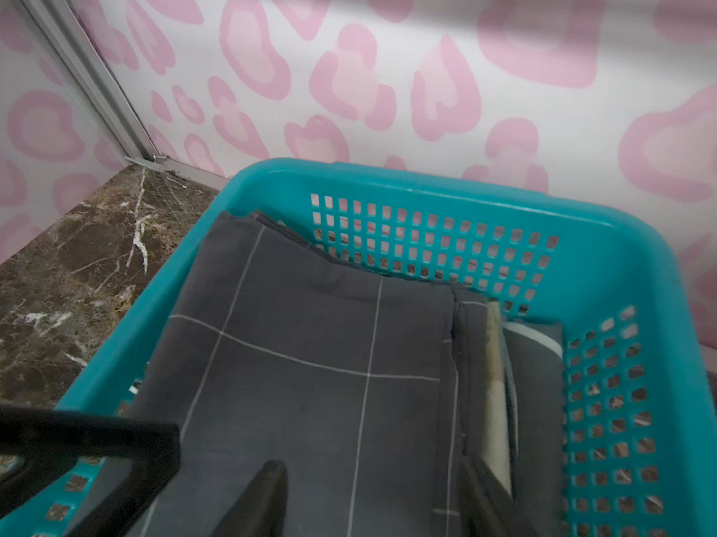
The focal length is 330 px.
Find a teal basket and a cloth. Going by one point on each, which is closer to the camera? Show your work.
Teal basket: pixel (569, 262), depth ≈ 20.6 cm
Cloth: pixel (317, 365), depth ≈ 18.6 cm
Depths: 18.6 < 20.6
Closer to the camera: cloth
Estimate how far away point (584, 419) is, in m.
0.181
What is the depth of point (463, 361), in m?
0.197
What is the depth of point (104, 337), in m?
0.290
